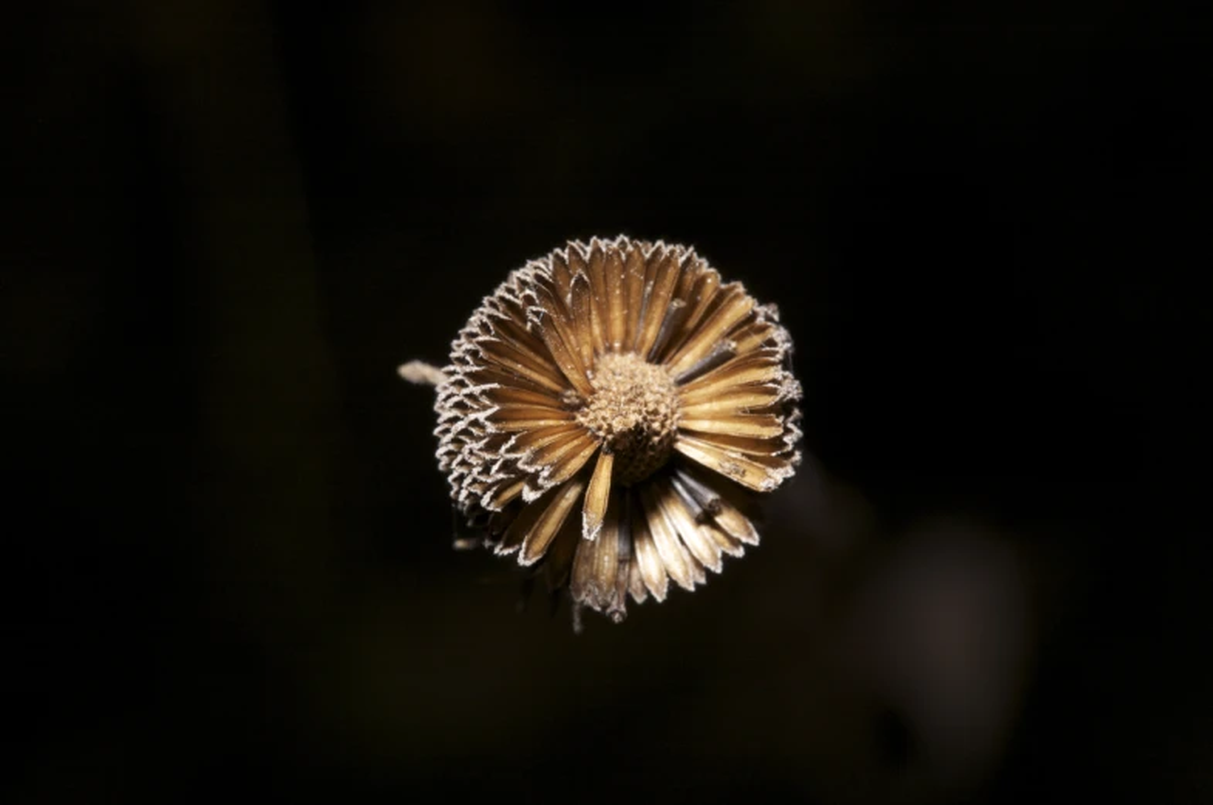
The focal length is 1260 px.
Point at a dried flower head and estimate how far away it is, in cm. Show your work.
Pixel: (617, 419)
Opposite edges: (484, 540), (750, 298)
Size in pixels = sqrt((750 - 484)^2 + (540 - 298)^2) = 360 px
Actual size: about 1.4 cm
Distance = focal length * actual size / size in pixels = 1260 * 1.4 / 360 = 4.9 cm
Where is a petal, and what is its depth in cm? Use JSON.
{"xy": [597, 496], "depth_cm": 4.7}
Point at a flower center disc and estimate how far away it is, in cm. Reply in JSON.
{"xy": [632, 414], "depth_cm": 4.8}
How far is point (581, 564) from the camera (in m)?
0.048
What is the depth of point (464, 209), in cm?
6.5
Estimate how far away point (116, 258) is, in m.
0.061
